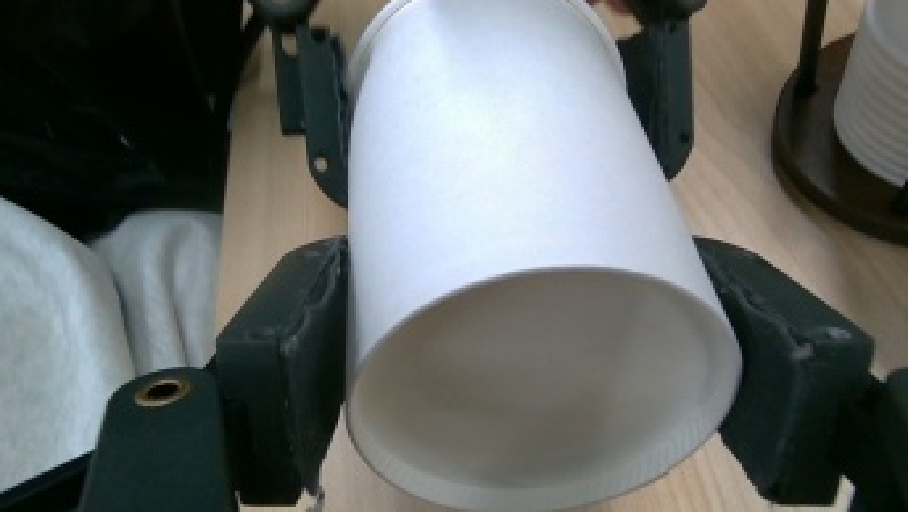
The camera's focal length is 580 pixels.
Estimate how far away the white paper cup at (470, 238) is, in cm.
8.4
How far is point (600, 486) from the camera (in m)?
0.086
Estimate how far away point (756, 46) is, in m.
0.270
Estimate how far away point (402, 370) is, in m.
0.077
